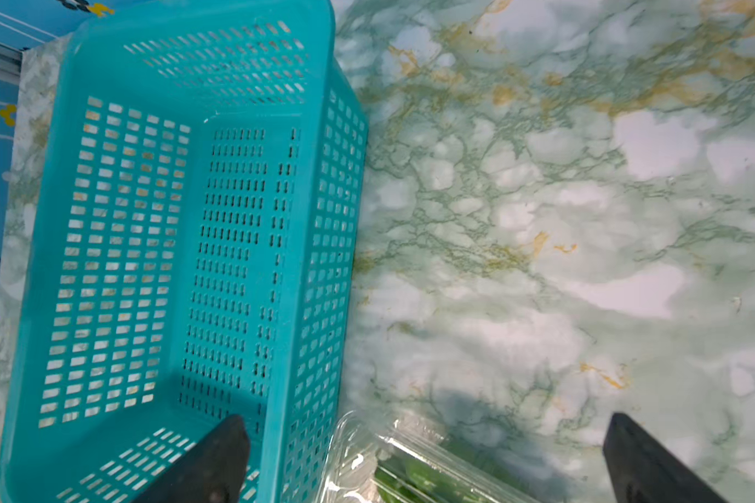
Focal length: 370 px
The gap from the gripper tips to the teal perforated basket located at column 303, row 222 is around 13.2 cm.
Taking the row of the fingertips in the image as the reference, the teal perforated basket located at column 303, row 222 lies above it.
